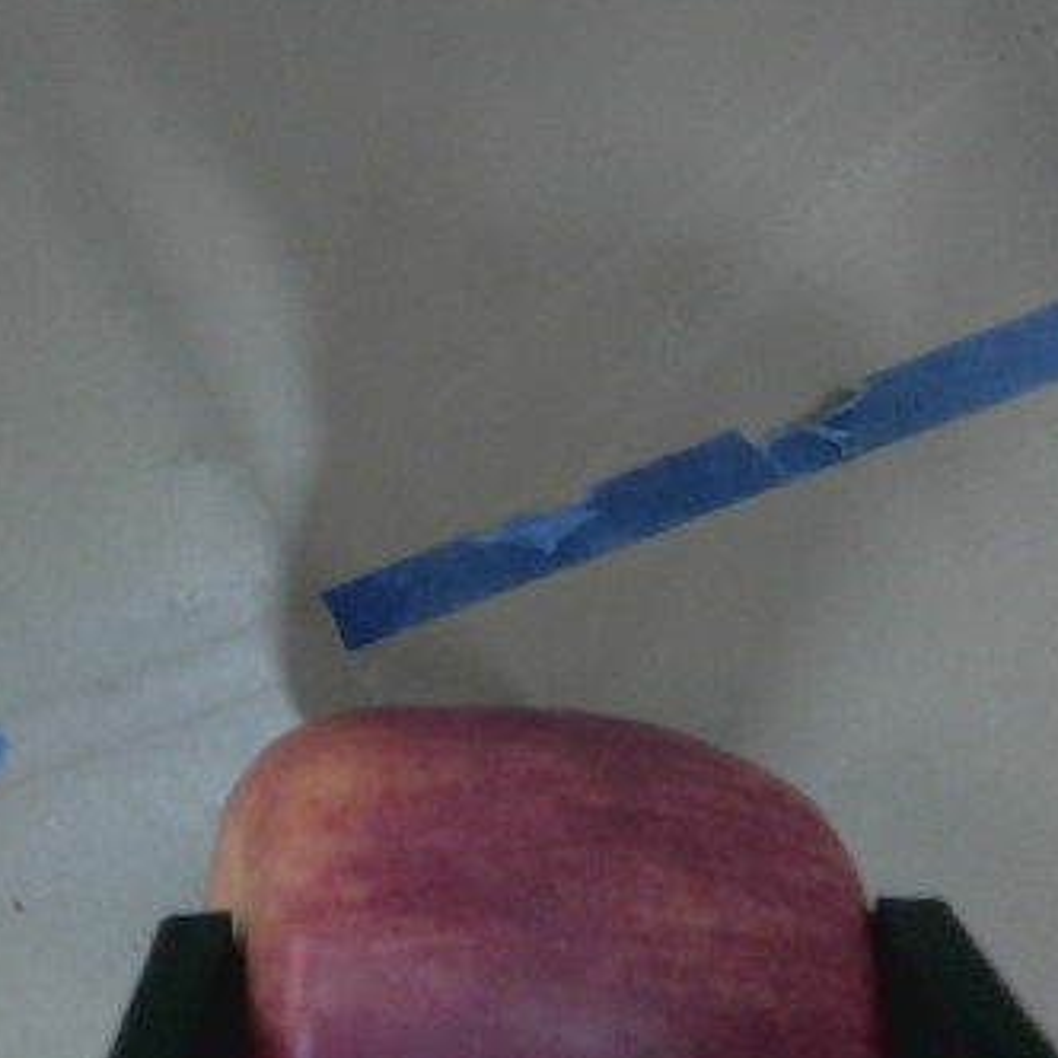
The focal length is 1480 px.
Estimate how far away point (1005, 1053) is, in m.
0.121
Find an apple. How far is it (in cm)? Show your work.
Pixel: (556, 951)
Edge pixels: (246, 957), (871, 957)
Size in pixels = 871 - 246 = 625 px
Actual size ≈ 6.3 cm
Depth = focal length * actual size / size in pixels = 1480 * 6.3 / 625 = 14.9 cm
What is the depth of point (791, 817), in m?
0.164
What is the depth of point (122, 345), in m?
0.185
